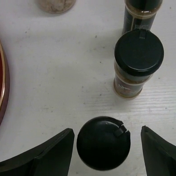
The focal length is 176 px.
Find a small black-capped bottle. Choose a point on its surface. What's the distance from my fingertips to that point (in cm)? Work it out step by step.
Where the fingertips would meet: at (107, 131), depth ≈ 14.9 cm
Small black-capped bottle: at (103, 145), depth ≈ 13.0 cm
Forward = object depth − fingertip depth = 13.0 − 14.9 = -1.9 cm
Right of the fingertips ≈ -0.2 cm
Down from the fingertips ≈ 0.7 cm
Total distance = √(forward² + right² + down²) = √((-1.9)² + (-0.2)² + 0.7²) = 2.0 cm
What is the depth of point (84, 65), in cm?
24.9
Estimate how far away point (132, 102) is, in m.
0.242
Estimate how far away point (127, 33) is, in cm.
14.5
